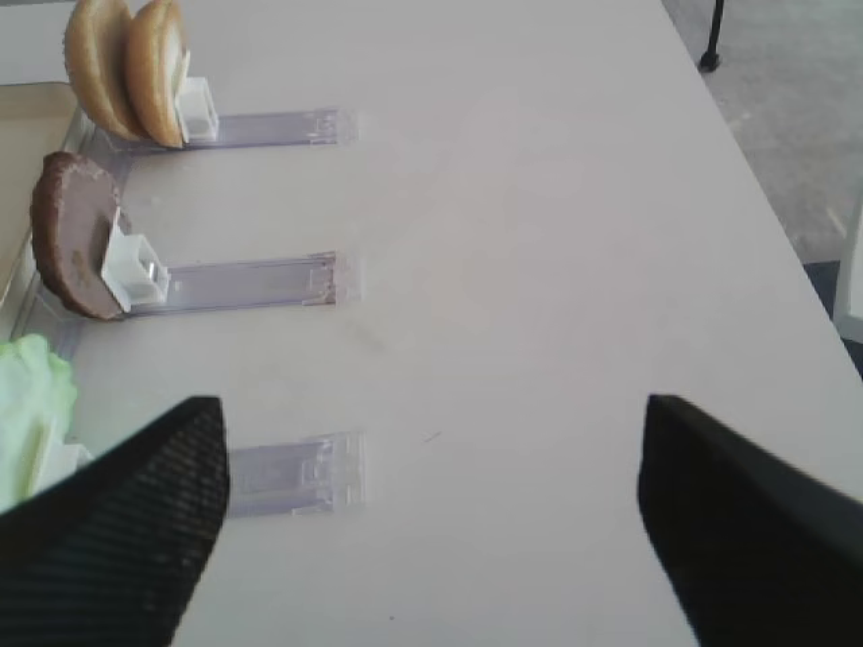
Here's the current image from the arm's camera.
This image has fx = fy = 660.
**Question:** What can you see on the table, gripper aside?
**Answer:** Two bun pieces, a brown patty, some green lettuce-like pieces, white holders on clear plastic rails, and part of a tan tray.

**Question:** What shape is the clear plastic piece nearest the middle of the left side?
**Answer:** Long, flat rectangle

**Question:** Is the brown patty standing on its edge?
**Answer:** Yes, it's on edge.

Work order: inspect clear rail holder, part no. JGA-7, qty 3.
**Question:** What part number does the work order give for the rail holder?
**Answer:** JGA-7

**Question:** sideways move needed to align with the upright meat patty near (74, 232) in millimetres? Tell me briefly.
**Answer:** Maybe 167 millimetres to the left.

